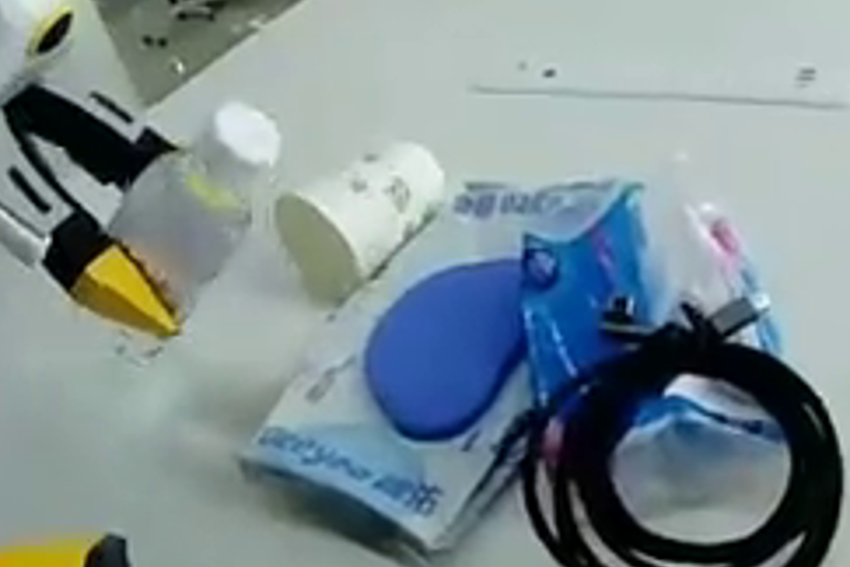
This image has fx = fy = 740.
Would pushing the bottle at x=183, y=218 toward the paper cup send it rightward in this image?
Yes.
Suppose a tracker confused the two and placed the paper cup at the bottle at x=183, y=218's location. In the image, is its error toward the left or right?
Left.
